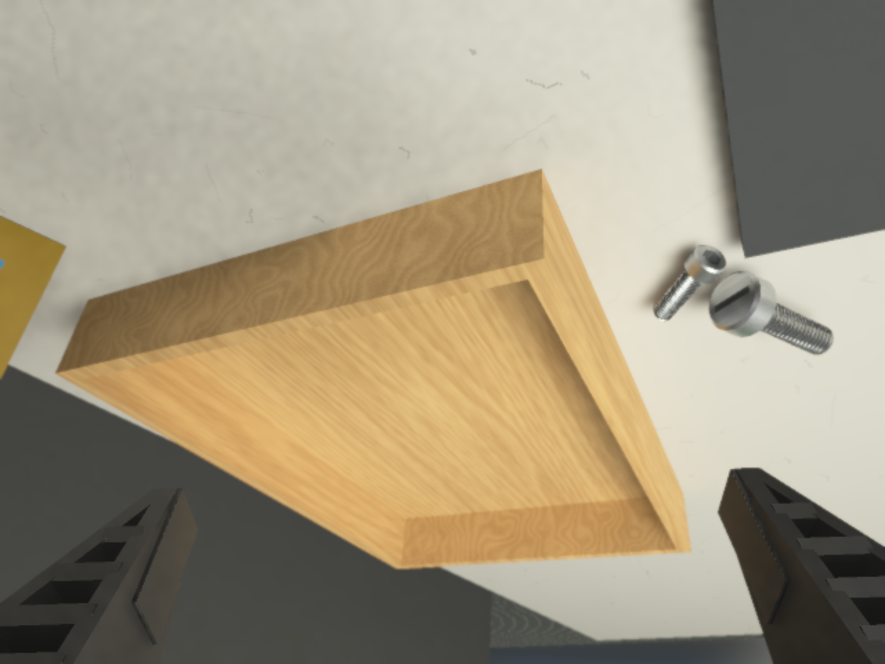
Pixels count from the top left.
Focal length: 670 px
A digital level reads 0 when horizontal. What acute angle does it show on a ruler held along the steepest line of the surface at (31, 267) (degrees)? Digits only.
90
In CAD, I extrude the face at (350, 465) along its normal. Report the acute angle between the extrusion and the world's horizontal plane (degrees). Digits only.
90
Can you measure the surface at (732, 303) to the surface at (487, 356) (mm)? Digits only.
105
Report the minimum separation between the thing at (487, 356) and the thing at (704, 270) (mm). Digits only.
19
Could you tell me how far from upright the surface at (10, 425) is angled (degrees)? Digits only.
0
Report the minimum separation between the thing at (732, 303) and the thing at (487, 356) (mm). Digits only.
39
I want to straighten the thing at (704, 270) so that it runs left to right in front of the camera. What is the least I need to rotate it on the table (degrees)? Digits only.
77
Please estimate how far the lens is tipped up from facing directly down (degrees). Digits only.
56
